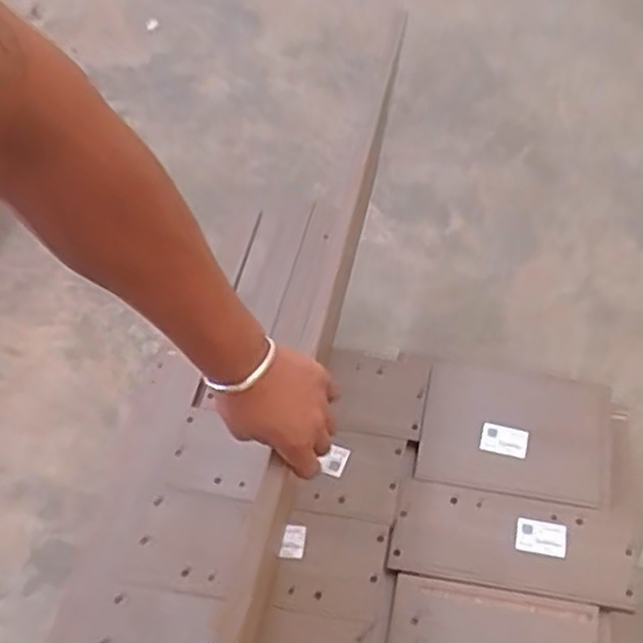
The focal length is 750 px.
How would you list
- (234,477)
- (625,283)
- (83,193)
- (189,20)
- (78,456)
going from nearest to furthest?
(83,193) → (234,477) → (78,456) → (625,283) → (189,20)

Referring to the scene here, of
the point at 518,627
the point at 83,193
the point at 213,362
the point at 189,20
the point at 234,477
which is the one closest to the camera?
the point at 83,193

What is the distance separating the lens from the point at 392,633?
0.845 meters

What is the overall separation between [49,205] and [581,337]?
41.63 inches

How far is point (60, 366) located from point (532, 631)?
3.030 feet

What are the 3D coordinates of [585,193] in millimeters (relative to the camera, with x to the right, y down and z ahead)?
(596, -288, 1642)

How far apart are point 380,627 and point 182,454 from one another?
33.1 centimetres

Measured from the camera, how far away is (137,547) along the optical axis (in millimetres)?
934

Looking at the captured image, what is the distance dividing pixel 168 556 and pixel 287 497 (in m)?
0.154

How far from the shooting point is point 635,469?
1200 millimetres

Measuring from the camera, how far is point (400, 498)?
94.2 cm

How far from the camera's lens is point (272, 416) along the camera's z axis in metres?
0.618

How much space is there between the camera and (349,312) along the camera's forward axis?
152.0 centimetres

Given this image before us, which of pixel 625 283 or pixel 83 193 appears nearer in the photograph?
pixel 83 193

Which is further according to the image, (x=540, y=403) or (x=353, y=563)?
(x=540, y=403)

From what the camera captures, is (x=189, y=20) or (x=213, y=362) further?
(x=189, y=20)

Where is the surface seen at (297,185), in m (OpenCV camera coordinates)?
(-0.043, -0.269, 1.507)

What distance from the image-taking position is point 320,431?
64.8 cm

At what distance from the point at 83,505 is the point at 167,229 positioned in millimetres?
845

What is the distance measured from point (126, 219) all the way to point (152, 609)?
1.859ft

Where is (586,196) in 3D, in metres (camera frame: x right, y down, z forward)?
(0.598, -0.282, 1.638)

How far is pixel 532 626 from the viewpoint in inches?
32.78

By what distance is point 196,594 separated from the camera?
87.9cm
